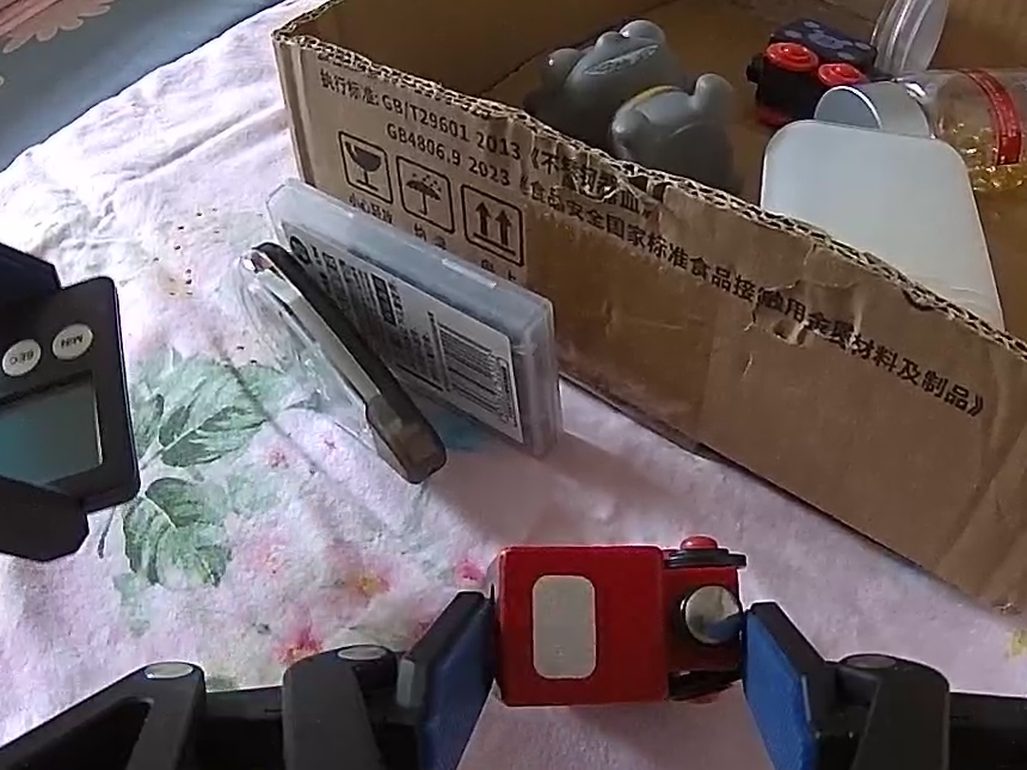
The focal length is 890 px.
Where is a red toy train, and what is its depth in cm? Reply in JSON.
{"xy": [615, 624], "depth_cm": 13.9}
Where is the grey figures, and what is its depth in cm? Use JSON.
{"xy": [639, 108], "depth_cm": 25.3}
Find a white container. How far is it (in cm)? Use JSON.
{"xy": [878, 215], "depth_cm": 22.1}
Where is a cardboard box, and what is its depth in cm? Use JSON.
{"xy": [890, 358], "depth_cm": 17.7}
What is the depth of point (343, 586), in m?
0.206
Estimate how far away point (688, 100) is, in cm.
25.0
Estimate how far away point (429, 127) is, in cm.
21.4
